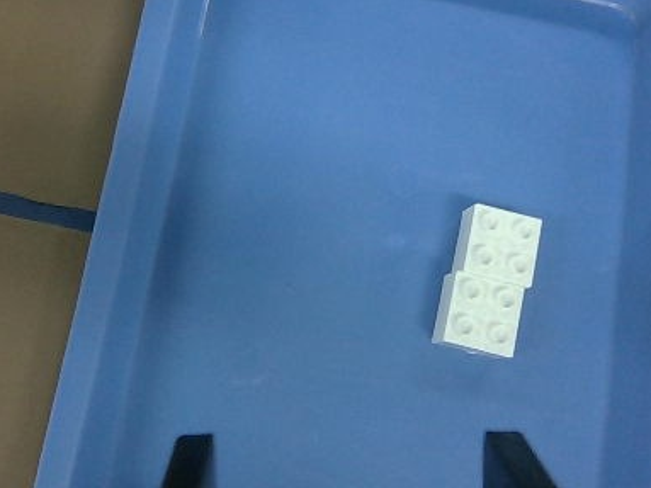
Question: Determine the physical width of the white block at (498, 240).
Answer: The white block at (498, 240): about 3.8 centimetres.

